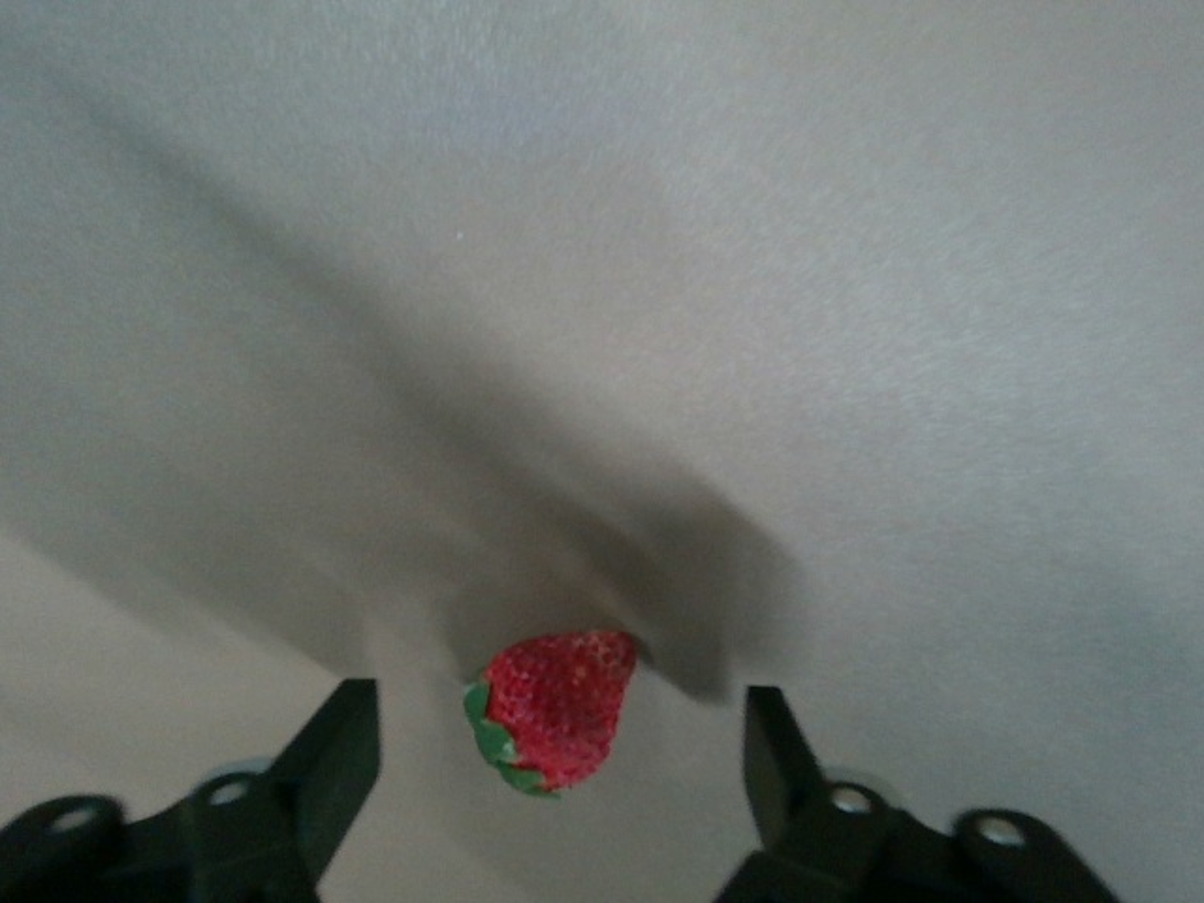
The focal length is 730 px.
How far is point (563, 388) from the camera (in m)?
0.14
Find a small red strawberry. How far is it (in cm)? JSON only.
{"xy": [546, 704], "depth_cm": 14.2}
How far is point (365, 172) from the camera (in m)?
0.13
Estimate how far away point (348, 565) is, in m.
0.16
